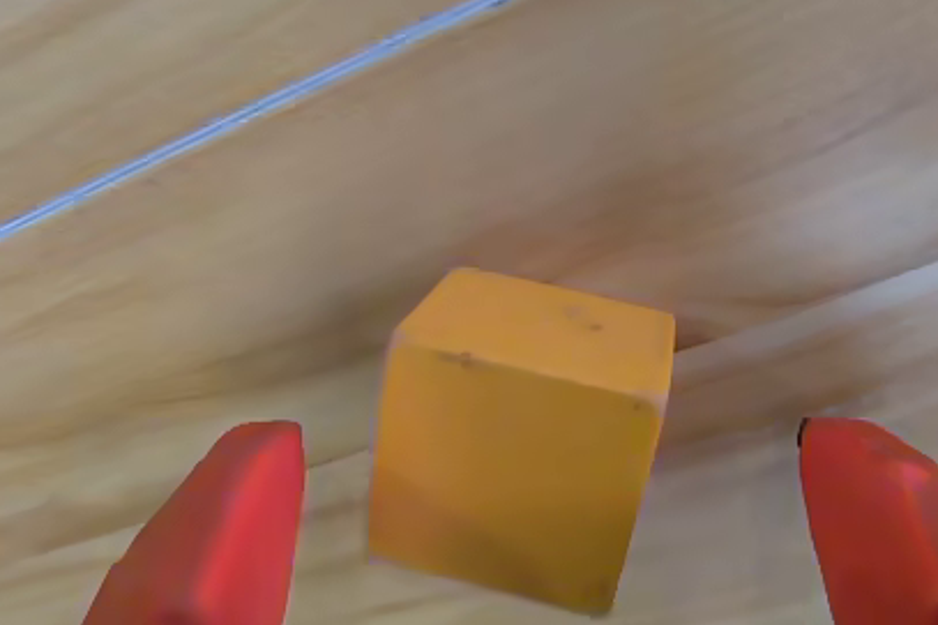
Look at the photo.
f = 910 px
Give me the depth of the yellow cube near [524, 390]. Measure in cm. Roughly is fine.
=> about 12 cm
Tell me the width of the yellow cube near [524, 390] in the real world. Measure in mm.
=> about 38 mm
